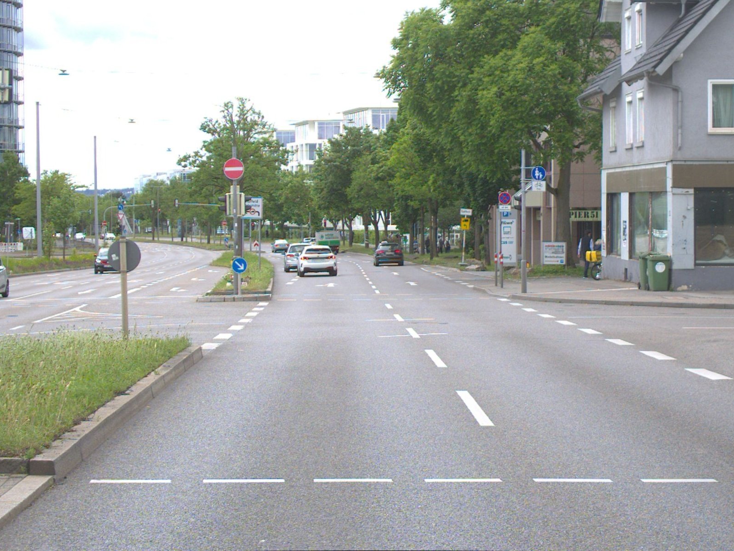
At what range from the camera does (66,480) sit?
985 centimetres

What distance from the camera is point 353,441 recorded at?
39.5 feet

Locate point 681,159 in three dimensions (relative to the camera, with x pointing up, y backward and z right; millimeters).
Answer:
(3241, -44319, 8875)

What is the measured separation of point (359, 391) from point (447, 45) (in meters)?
45.6

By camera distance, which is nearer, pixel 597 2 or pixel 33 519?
pixel 33 519

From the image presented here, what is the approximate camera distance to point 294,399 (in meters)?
15.2

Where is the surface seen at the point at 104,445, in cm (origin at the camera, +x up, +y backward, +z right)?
(-121, -1132, -189)

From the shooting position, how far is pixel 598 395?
1606 cm

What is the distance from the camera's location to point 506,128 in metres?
58.5

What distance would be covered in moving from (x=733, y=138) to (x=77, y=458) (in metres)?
35.8

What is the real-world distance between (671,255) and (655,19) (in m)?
8.59

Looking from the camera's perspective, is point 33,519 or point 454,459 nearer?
point 33,519

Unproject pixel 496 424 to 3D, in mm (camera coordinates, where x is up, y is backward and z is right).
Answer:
(-1246, -13299, 1096)

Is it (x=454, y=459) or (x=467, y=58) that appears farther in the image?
(x=467, y=58)

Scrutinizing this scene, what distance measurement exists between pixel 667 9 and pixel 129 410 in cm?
3686

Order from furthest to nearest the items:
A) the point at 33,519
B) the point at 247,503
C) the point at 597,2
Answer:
the point at 597,2 → the point at 247,503 → the point at 33,519

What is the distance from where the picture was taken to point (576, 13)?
59058 millimetres

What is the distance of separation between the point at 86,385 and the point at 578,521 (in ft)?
19.5

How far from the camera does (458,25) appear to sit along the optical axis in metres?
60.3

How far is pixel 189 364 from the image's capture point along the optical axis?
17.2 metres

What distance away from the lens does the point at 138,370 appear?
15717 mm

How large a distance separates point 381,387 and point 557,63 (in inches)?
1679

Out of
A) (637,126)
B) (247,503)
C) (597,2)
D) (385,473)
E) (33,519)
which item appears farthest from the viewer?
(597,2)
